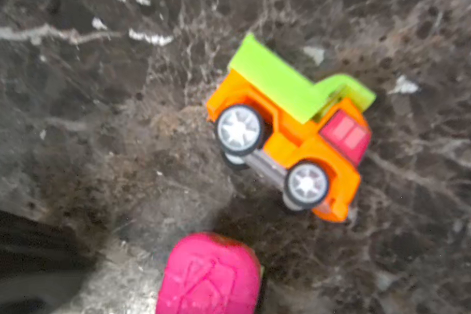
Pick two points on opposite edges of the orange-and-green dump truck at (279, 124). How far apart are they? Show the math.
Physical span: about 4.3 cm
Edge pixels: (212, 95), (361, 159)
Span in pixels = sqrt((361 - 212)^2 + (159 - 95)^2) = 162 px
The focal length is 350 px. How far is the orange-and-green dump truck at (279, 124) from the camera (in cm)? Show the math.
Depth = focal length * physical span / span in pixels = 350 * 4.3 / 162 = 9.3 cm
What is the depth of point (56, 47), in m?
0.14
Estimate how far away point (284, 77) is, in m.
0.09
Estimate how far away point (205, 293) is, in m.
0.09
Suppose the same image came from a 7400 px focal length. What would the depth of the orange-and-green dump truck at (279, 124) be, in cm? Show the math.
Depth = focal length * physical span / span in pixels = 7400 * 4.3 / 162 = 196.4 cm
